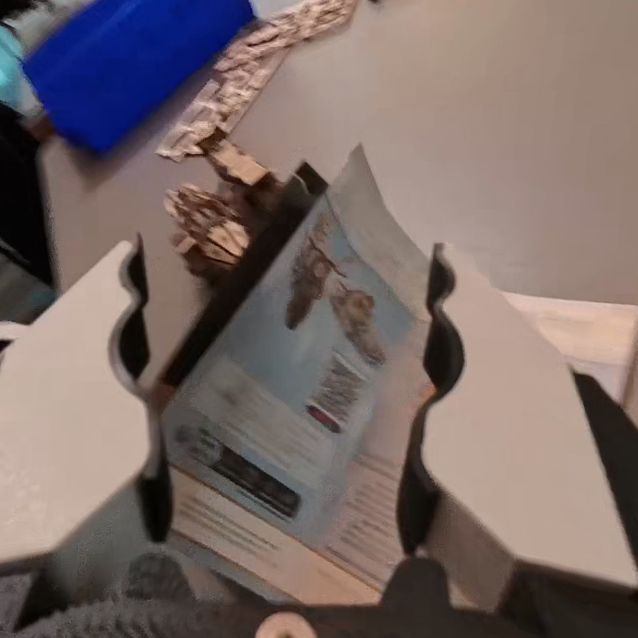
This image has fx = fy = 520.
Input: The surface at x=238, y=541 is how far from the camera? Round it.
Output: 21 centimetres.
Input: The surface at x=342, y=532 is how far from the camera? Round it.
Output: 23 centimetres.
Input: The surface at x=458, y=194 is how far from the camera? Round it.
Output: 30 centimetres.
